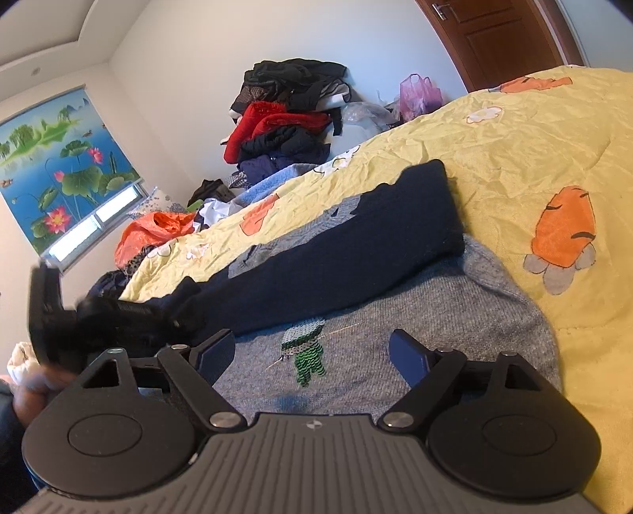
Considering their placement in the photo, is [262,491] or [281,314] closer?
[262,491]

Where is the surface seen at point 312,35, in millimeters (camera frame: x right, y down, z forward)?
(-1, -1694, 1694)

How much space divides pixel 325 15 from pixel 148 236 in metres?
1.937

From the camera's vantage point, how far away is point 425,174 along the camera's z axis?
24.6 centimetres

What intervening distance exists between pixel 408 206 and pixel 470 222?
0.053 m

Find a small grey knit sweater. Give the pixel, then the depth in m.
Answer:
[435,308], 0.148 m

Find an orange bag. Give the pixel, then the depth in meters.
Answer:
(158, 229), 0.947 meters

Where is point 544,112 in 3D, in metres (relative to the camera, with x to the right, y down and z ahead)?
(0.282, -0.185, 0.238)

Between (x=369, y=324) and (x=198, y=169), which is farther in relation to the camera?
(x=198, y=169)

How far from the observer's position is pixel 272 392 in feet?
0.554

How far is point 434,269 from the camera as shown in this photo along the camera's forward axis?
0.171 metres

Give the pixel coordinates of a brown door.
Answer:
(498, 35)

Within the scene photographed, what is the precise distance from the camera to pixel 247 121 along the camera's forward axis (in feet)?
5.062

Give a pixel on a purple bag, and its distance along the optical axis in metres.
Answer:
(419, 92), 1.527 metres

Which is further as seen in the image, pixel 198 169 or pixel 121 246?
pixel 198 169

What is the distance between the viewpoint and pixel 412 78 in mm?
1495

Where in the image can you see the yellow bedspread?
(514, 138)

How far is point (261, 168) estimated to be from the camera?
62.33 inches

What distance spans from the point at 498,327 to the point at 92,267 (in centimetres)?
248.4

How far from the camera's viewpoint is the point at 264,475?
4.1 cm

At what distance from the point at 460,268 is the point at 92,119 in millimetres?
3124

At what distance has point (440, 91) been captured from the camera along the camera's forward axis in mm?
1691
